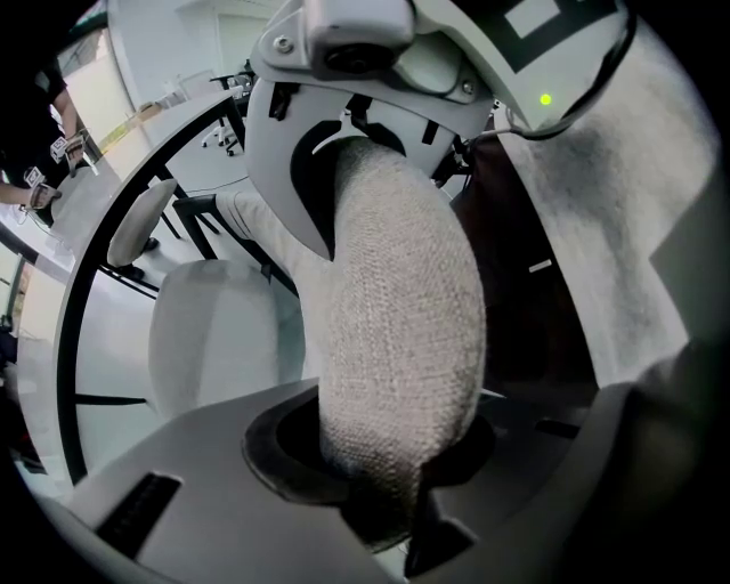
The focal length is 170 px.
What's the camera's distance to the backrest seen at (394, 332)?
6 cm
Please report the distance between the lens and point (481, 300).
6 cm
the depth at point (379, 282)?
7 cm
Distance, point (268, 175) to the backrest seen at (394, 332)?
10 cm
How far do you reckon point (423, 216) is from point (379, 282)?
3 cm
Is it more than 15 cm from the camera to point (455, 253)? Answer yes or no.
no
